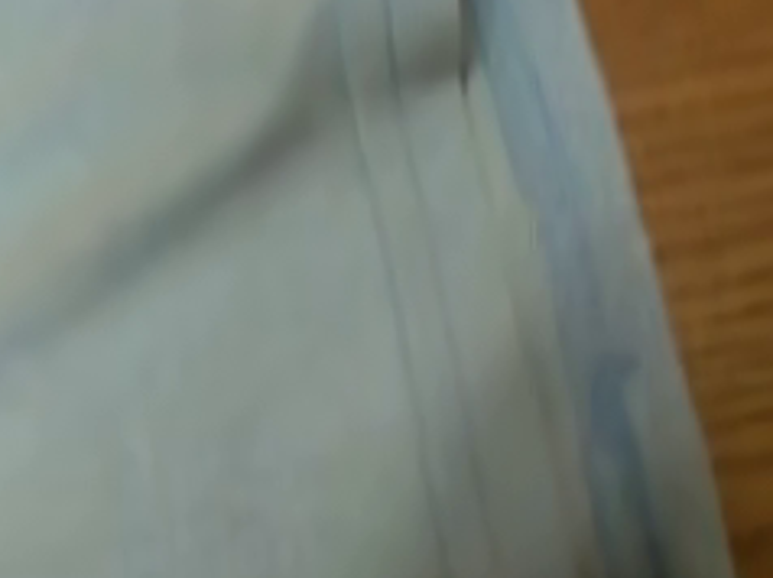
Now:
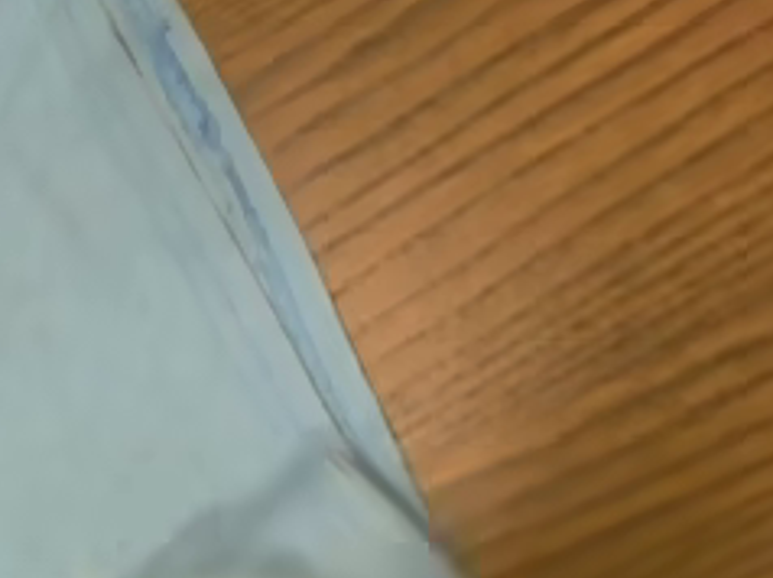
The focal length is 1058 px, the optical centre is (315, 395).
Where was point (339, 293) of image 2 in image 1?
out of view
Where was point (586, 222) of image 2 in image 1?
out of view
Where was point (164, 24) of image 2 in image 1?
[623, 349]
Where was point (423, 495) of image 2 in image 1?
out of view
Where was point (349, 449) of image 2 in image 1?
out of view
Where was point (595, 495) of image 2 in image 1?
out of view
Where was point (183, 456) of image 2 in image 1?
out of view
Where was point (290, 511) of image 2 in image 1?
out of view
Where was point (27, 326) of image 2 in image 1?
out of view
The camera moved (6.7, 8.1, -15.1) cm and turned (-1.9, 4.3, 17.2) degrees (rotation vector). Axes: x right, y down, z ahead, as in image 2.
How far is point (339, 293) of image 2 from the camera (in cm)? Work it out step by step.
Same point in image 1: out of view, so can't triangulate
Depth by eye ≈ 27.7 cm
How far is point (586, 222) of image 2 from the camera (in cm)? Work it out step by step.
Same point in image 1: out of view, so can't triangulate
Depth by eye ≈ 27.2 cm
